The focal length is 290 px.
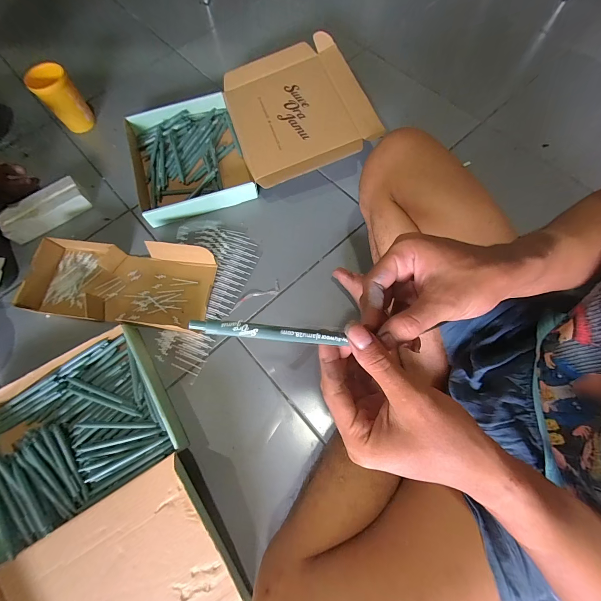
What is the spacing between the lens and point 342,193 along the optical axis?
0.690 meters

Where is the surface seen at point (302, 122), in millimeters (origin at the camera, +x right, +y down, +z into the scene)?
(5, -403, 664)

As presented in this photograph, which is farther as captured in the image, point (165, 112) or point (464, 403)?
point (165, 112)

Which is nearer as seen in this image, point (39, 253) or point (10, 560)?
point (10, 560)

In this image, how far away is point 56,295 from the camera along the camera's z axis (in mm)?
608

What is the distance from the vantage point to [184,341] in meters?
0.581

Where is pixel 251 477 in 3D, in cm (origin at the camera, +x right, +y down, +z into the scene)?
(-8.6, 30.7, 50.7)

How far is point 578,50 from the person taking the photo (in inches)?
35.37

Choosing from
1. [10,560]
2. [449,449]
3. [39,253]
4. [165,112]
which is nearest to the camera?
[449,449]

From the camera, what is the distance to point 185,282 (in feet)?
2.037

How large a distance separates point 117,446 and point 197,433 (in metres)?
0.128

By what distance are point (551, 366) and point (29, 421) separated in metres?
0.796

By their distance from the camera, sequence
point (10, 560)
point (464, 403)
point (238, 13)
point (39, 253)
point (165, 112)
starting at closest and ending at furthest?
point (464, 403) < point (10, 560) < point (39, 253) < point (165, 112) < point (238, 13)

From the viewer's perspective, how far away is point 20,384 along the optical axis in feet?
1.716

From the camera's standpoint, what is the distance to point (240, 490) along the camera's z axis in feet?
1.628

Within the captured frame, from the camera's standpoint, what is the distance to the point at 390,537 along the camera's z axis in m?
0.324

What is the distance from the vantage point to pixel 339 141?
63.4cm

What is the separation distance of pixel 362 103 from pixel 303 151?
6.81 inches

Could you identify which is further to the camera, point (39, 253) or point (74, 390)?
point (39, 253)

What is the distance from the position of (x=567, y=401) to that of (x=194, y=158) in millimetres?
803

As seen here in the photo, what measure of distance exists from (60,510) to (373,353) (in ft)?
1.899

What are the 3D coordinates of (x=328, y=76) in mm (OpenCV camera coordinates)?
(67, -524, 684)

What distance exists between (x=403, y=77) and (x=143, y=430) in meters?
1.065
